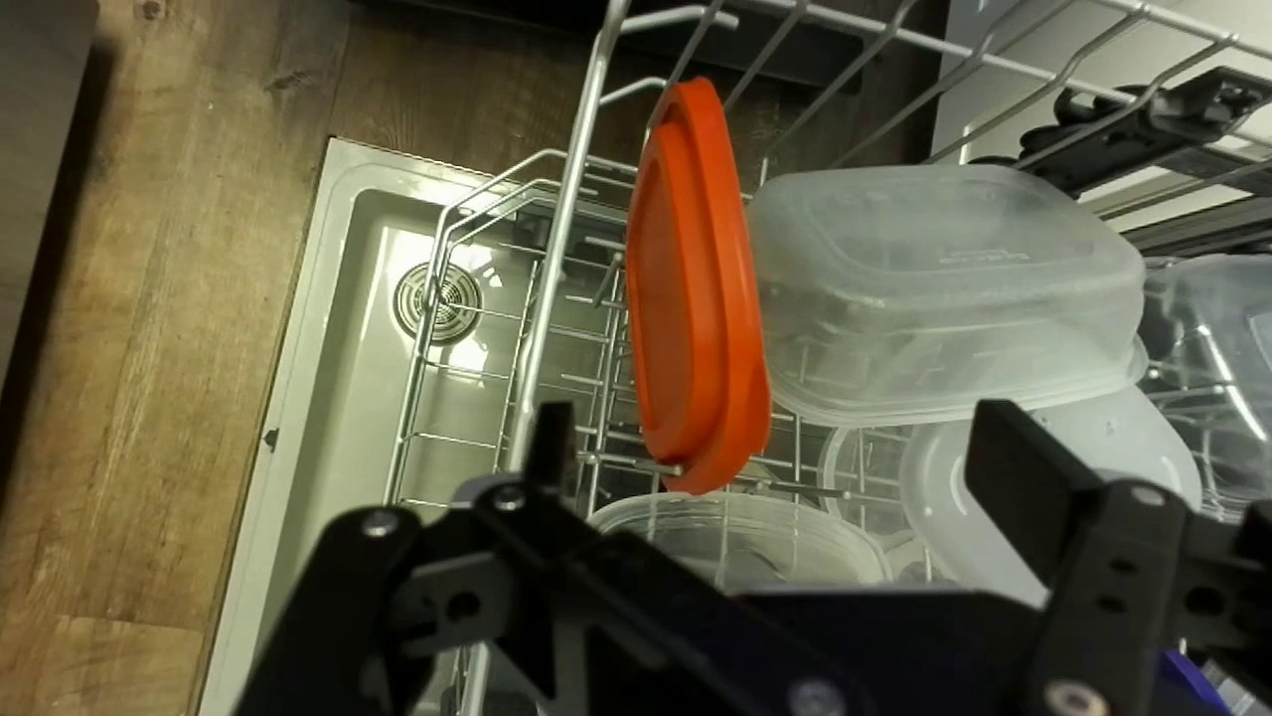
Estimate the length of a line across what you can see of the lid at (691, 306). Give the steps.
Physical size ≈ 15.4 cm
Edge pixels: (667, 102), (714, 488)
Apparent size = √((714 − 667)² + (488 − 102)²) = 389 px
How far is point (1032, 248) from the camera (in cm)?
33.7
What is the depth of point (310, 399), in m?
0.69
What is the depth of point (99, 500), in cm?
82.4
